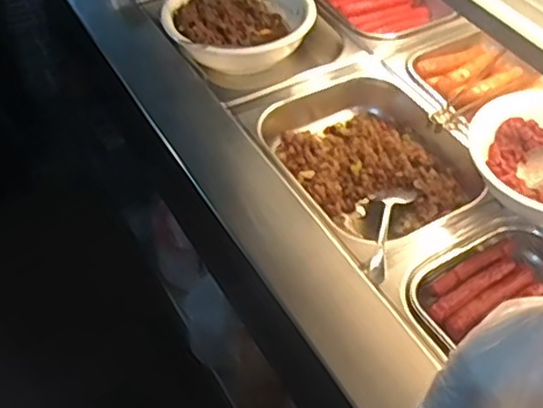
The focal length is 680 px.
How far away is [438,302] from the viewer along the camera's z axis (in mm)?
782

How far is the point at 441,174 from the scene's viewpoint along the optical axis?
960 mm

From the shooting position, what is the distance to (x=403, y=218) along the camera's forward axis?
0.93 meters

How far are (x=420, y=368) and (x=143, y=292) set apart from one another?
3.868 ft

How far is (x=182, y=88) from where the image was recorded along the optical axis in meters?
1.02

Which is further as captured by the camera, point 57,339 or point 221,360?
point 57,339

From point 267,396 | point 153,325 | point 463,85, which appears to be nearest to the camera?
point 463,85

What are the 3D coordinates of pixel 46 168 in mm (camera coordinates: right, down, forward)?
(-576, -90, 1781)

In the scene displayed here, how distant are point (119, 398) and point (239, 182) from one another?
3.294 ft

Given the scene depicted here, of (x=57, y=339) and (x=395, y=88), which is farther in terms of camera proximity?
(x=57, y=339)

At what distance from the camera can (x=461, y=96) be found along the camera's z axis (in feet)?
3.36

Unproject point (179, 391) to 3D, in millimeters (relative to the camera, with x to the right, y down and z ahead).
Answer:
(-228, 466, 1710)

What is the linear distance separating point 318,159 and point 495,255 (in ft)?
0.98

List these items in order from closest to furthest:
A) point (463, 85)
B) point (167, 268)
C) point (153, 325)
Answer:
point (463, 85) < point (167, 268) < point (153, 325)

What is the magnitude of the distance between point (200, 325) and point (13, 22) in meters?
1.18

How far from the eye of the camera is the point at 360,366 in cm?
68.4

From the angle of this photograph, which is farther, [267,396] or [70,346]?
[70,346]

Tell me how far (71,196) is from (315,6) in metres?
0.90

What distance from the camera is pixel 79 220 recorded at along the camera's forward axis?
69.26 inches

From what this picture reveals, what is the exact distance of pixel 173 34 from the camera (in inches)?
43.94

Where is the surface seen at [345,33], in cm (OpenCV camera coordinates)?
(12.5, -29.0, 114.0)

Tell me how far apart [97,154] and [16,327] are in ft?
1.54

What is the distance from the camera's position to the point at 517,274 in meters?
0.81
